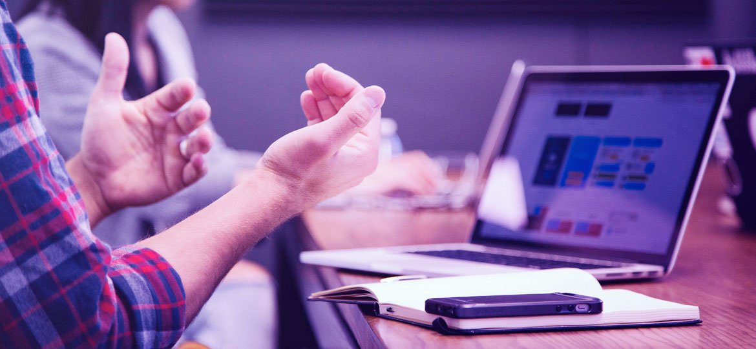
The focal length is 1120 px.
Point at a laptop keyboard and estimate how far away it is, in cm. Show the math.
Location: (507, 260)
Edges: (408, 252), (609, 266)
Size in pixels = sqrt((609 - 408)^2 + (266 - 252)^2) = 201 px
Physical size: about 17.4 cm
Depth = focal length * physical size / size in pixels = 1120 * 17.4 / 201 = 97.0 cm
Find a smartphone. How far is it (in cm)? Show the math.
Location: (514, 306)
Edges: (426, 307), (601, 303)
Size in pixels = sqrt((601 - 426)^2 + (307 - 303)^2) = 175 px
Physical size: about 11.7 cm
Depth = focal length * physical size / size in pixels = 1120 * 11.7 / 175 = 74.9 cm
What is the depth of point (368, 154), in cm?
88.7
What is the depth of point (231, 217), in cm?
83.4
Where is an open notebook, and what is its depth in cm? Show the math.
Location: (512, 283)
Edges: (312, 295), (696, 307)
Size in pixels = sqrt((696 - 312)^2 + (307 - 295)^2) = 384 px
Physical size: about 26.7 cm
Depth = focal length * physical size / size in pixels = 1120 * 26.7 / 384 = 77.9 cm
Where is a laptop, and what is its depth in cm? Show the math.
Location: (577, 178)
Edges: (302, 262), (732, 81)
Size in pixels = sqrt((732 - 302)^2 + (262 - 81)^2) = 467 px
Physical size: about 41.6 cm
Depth = focal length * physical size / size in pixels = 1120 * 41.6 / 467 = 99.8 cm
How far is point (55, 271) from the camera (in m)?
0.739
